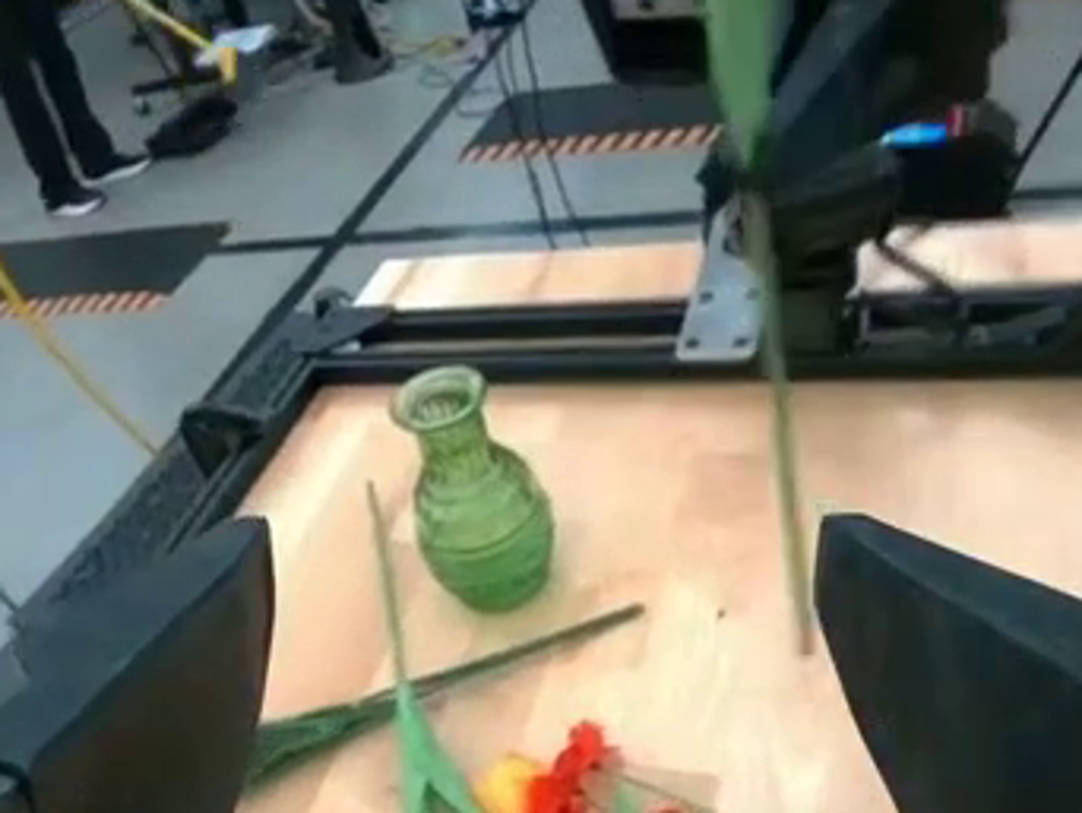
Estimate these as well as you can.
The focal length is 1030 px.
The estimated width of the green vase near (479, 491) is 6.5 cm.
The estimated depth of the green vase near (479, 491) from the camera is 52.7 cm.
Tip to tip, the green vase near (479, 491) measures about 13.9 cm.
